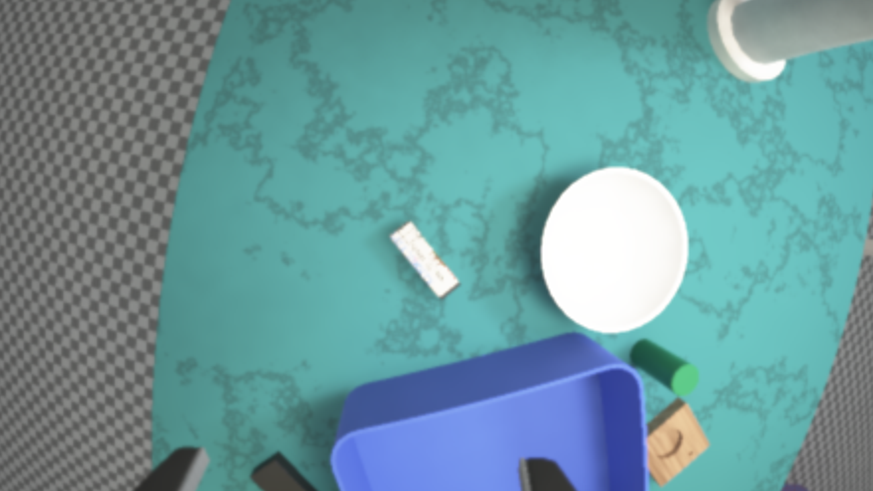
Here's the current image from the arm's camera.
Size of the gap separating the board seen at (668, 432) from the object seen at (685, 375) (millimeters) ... 53mm
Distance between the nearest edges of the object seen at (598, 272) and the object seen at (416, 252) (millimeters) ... 61mm
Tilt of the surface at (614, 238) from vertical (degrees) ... 90 deg
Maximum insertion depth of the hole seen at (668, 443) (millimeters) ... 7mm
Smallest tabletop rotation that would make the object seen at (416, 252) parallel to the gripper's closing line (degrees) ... 53 deg
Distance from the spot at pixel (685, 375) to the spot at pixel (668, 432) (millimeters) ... 111mm
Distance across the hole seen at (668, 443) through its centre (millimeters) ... 32mm
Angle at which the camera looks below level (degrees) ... 83 deg
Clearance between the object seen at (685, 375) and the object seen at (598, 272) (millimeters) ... 32mm
